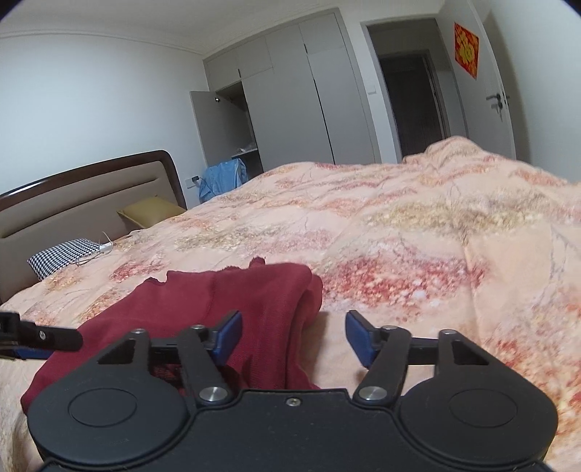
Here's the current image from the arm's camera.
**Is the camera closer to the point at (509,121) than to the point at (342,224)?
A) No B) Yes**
A

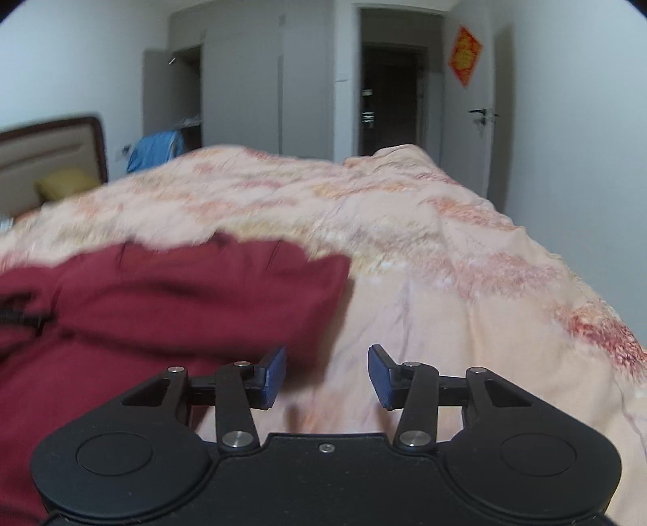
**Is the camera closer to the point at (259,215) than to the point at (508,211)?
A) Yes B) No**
A

